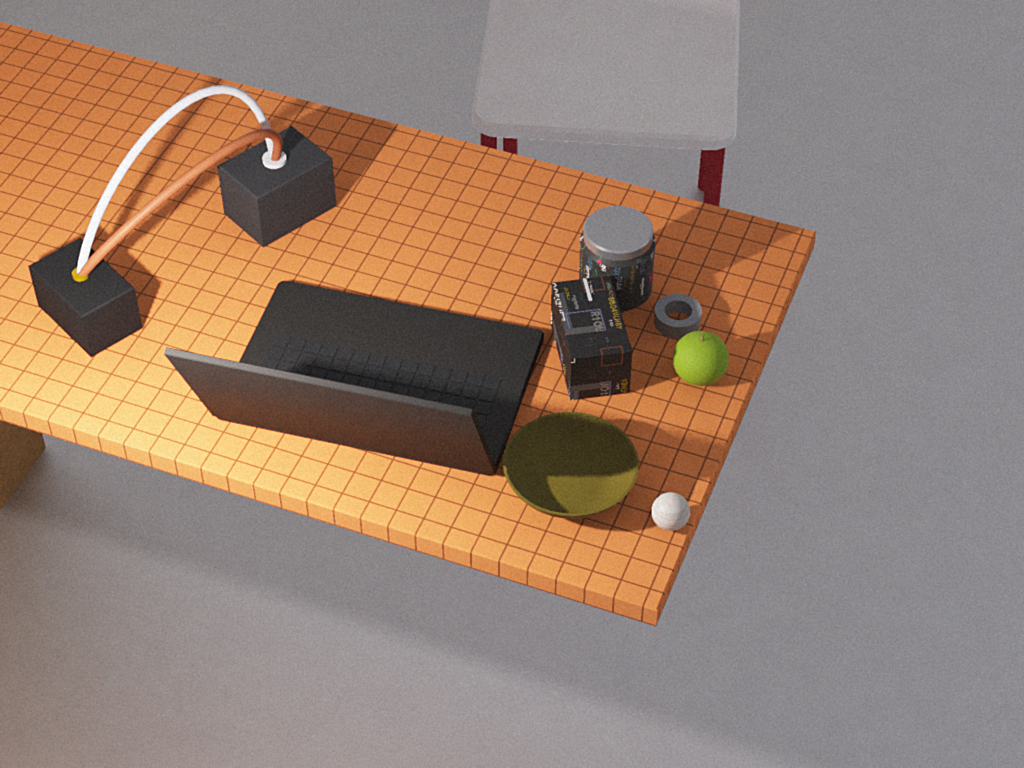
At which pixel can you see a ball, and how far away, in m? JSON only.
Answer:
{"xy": [670, 511], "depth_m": 2.025}

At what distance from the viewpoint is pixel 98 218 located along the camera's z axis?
219.1cm

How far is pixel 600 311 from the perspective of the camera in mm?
2174

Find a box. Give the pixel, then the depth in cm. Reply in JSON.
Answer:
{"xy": [590, 338], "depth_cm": 214.6}

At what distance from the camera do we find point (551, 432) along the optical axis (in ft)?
6.949

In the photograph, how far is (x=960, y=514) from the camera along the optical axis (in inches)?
128.92

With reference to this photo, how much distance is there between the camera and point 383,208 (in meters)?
2.389

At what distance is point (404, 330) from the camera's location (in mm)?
2233

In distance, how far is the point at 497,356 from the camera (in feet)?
7.237

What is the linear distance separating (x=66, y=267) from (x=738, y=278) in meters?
0.774

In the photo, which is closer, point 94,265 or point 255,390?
point 255,390

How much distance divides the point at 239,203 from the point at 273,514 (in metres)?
1.043

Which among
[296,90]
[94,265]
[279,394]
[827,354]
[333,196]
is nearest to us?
[279,394]

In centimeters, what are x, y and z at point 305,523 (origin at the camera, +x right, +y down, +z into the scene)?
(-34.3, 23.1, 326.2)

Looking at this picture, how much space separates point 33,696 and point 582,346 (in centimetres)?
131.9

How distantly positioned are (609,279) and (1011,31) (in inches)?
88.77

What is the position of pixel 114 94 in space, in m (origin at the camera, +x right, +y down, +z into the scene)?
(-0.513, -0.373, 2.536)

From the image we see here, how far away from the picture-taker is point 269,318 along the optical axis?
88.43 inches

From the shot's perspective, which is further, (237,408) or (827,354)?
(827,354)
